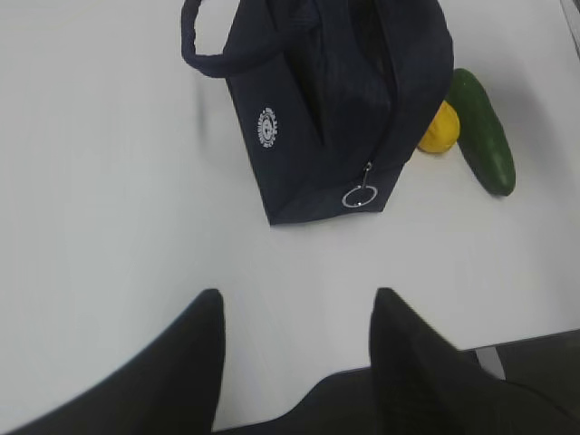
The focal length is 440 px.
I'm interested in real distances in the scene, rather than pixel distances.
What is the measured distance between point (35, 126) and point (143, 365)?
0.38 meters

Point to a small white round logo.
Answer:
(266, 126)

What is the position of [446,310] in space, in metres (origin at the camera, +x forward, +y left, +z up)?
(0.441, -0.154, -0.106)

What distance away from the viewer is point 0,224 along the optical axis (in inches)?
14.09

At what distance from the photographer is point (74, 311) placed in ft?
1.15

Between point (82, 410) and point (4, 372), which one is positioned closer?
point (82, 410)

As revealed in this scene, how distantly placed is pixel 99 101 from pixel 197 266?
180 mm

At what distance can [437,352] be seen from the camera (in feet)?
0.28

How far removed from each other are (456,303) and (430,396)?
40.6 cm

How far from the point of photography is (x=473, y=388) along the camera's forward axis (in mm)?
73

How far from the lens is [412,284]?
44.0 cm

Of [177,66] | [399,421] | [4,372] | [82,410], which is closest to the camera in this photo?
[82,410]

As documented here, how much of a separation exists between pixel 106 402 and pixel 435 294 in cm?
41.6

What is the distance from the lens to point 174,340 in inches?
3.56

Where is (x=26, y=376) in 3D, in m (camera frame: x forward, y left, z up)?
(0.329, 0.192, -0.127)

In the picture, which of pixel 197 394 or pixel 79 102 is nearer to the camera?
pixel 197 394

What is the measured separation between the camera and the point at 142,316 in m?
0.36

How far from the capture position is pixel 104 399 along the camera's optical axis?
0.07m
